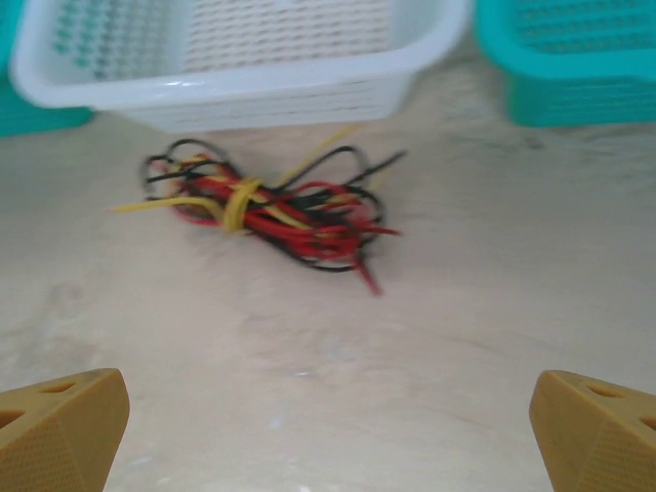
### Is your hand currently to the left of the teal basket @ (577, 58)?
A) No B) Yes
B)

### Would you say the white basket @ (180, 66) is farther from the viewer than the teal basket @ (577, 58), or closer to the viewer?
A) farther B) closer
A)

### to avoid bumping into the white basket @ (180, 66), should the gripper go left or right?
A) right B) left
A)

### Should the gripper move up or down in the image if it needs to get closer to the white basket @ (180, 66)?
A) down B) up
B)

